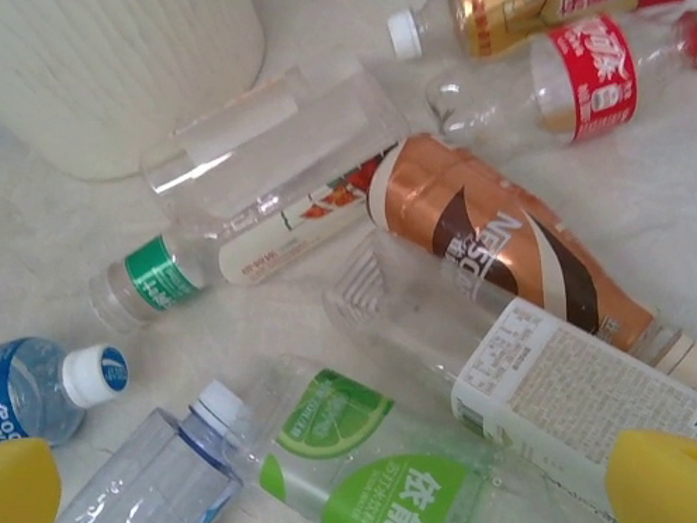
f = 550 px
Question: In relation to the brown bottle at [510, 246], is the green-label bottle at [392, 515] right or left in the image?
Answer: left

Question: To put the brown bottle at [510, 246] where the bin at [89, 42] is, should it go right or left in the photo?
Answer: left

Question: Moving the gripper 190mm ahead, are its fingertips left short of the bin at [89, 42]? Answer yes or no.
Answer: Yes.

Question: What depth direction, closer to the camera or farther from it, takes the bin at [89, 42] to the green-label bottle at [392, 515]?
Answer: closer

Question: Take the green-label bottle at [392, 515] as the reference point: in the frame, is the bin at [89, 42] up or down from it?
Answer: up

